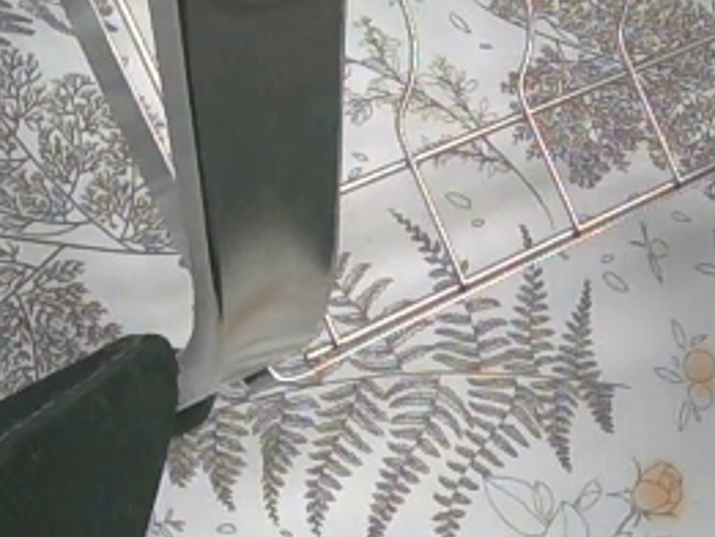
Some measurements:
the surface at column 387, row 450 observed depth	31.7cm
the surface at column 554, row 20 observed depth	35.6cm
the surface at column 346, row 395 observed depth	31.6cm
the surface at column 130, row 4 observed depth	31.8cm
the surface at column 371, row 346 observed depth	32.1cm
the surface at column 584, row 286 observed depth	34.4cm
